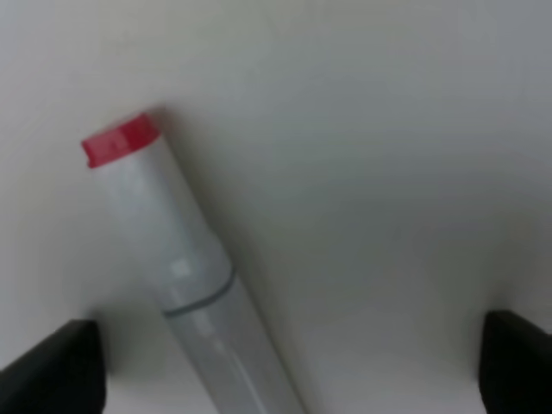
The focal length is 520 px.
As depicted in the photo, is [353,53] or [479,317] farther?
[479,317]

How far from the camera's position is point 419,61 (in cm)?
9.9

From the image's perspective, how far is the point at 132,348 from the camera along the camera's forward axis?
124mm

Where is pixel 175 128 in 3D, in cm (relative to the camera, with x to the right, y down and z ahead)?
(-2.0, -1.6, 10.4)

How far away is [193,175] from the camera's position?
0.352ft

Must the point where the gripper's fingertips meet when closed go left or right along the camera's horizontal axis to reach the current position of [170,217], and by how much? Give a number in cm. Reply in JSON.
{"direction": "left", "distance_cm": 2.4}

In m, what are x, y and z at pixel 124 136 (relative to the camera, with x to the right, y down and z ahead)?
(-0.027, -0.013, 0.095)

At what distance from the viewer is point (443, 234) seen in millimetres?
112

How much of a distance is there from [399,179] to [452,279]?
27 mm

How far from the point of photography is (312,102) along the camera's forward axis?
0.334 feet

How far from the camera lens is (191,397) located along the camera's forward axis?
12.9 centimetres

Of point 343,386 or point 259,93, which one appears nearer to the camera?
point 259,93

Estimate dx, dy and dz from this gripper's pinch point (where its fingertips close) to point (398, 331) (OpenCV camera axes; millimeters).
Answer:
(24, -2, 2)

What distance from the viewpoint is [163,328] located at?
0.12 metres

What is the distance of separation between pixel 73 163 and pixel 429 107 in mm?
72

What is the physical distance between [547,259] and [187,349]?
3.14 inches

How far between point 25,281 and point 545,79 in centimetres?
11.6

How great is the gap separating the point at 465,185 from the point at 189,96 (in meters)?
0.06

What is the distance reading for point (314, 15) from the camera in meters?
0.10

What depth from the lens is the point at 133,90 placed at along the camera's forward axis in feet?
0.33

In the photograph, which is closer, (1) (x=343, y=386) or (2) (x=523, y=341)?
(2) (x=523, y=341)

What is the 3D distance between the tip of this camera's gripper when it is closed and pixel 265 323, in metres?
0.008

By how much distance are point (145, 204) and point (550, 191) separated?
0.08 meters

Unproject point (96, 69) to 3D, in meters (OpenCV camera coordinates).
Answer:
(-0.034, -0.027, 0.100)
